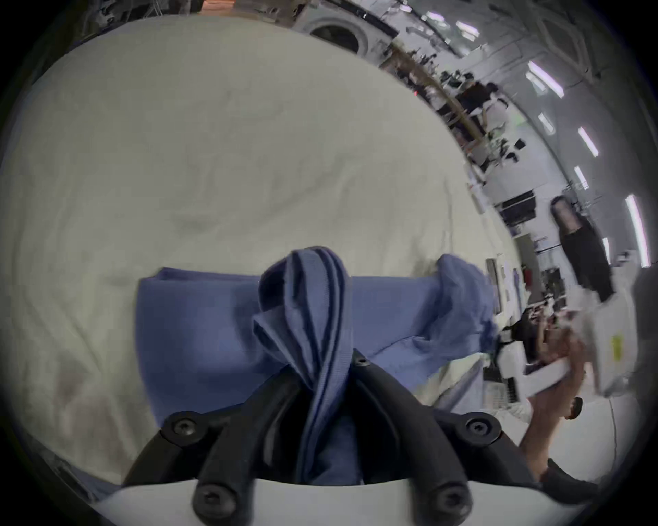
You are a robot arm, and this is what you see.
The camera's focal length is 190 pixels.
What's the range from the camera to the spot at pixel column 316, row 228?
=> roughly 173 mm
Check whether the distance from the camera to the spot at pixel column 358, row 241 exceeds 500 mm. Reply YES or NO.
=> NO
how far away is the spot at pixel column 477, row 214 from the camera in this shot
=> roughly 494 mm
Distance of the spot at pixel column 232, row 193 from the lens?
=> roughly 138 mm
Which is nearest the camera out of the spot at pixel column 238, row 129 and the spot at pixel column 393, row 160?
=> the spot at pixel column 238, row 129
At what distance from the camera does the spot at pixel column 481, row 228 appear?
=> roughly 476 mm
